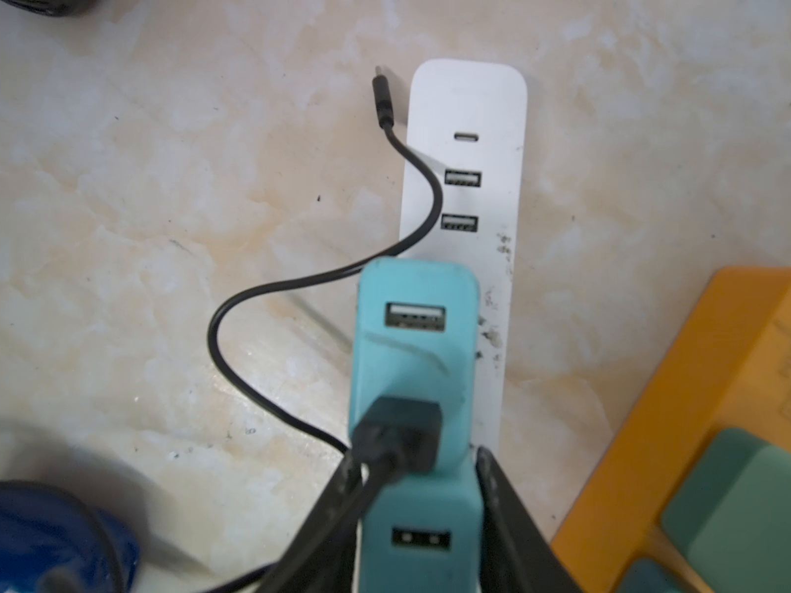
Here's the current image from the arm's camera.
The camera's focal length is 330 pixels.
find the forward offset of the white power strip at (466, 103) from the fingertips along the gripper's axis
(in cm) Roughly is fine.
Answer: 9 centimetres
Sideways move to line up with the white power strip, please. (in cm) Roughly is fine.
Answer: right: 2 centimetres
